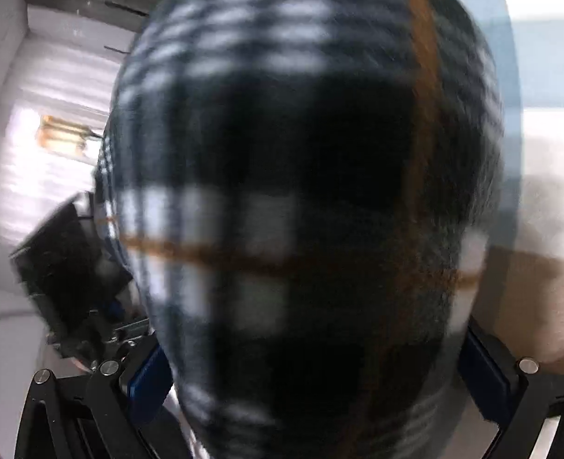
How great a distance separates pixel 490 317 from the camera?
0.253 ft

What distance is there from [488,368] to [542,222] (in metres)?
0.05

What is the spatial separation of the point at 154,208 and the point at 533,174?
4.54 inches

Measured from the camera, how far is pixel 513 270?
2.86 inches

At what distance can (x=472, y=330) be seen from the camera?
75 mm

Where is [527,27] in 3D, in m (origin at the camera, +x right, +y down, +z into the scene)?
(0.106, -0.091, 0.066)

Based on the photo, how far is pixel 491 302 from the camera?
0.255 ft

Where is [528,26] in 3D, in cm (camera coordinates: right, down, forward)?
(10.6, -9.1, 6.5)

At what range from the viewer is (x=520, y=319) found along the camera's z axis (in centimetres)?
6.7

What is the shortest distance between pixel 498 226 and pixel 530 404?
63 mm

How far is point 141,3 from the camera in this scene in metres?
1.49

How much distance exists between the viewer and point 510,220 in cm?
7.6

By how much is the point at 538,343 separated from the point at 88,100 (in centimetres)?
344.5

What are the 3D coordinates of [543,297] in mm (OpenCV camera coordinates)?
(83, 24, 61)

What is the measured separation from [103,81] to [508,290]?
3371 millimetres

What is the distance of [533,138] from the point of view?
70 millimetres

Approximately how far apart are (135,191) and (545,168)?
0.12 meters

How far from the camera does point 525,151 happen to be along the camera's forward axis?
0.238 ft
